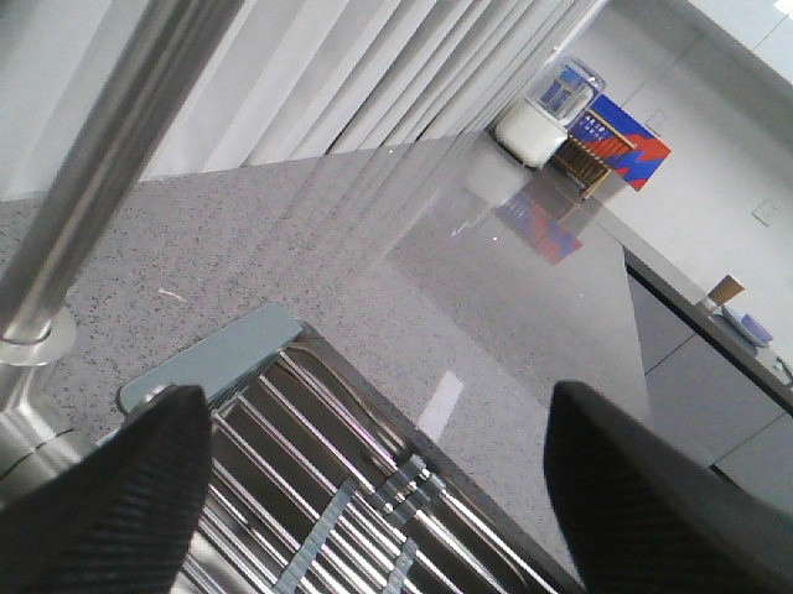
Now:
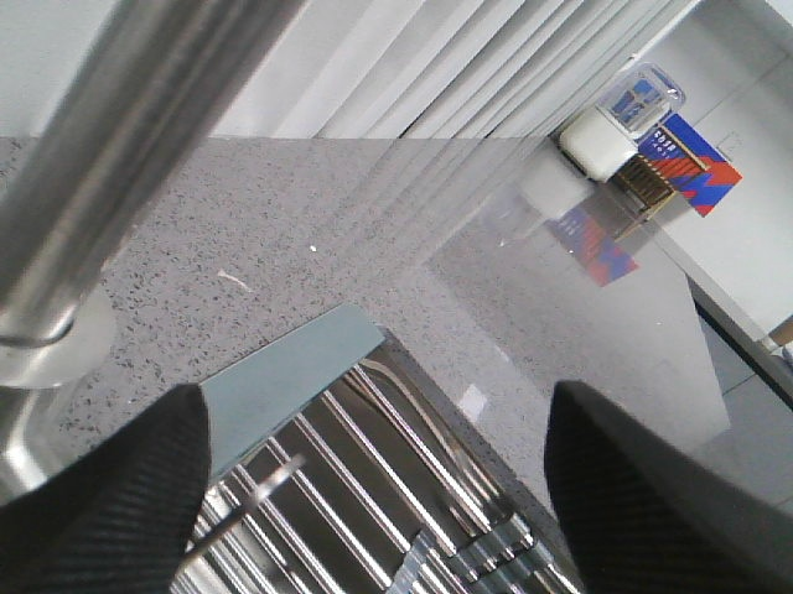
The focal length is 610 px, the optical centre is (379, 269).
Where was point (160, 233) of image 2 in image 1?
[110, 264]
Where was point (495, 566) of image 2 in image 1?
[403, 497]
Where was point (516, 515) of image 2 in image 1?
[415, 455]
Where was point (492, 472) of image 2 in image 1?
[396, 425]
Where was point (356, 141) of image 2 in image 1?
[281, 164]
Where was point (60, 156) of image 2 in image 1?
[35, 240]
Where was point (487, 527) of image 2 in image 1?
[395, 468]
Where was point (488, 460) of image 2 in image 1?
[393, 416]
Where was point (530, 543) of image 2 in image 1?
[427, 476]
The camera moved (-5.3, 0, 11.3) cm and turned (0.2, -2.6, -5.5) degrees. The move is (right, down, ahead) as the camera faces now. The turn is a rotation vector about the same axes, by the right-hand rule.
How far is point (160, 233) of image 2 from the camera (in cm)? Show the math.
Same point in image 1: (110, 264)
Lens distortion: small
With the camera's turn undone = (110, 264) rotated by (-0.2, 2.6, 5.5) degrees = (144, 242)
Shift in x = 144 - 160 = -16 px
Pixels from centre = 144 - 379 = -235 px
Depth = (focal length · move right - pixels from centre · move ahead) / shift = (610 · (-5.3) - (-235) · 11.3) / (-16) = (-3233 - (-2655.5)) / (-16) = -577.5 / (-16) = 36.1 cm
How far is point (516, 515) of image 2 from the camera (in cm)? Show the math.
Same point in image 1: (415, 455)
Lens distortion: small
With the camera's turn undone = (415, 455) rotated by (-0.2, 2.6, 5.5) degrees = (425, 462)
Shift in x = 425 - 516 = -91 px
Pixels from centre = 425 - 379 = 46 px
Depth = (focal length · move right - pixels from centre · move ahead) / shift = (610 · (-5.3) - 46 · 11.3) / (-91) = (-3233 - 519.8) / (-91) = -3752.8 / (-91) = 41.2 cm
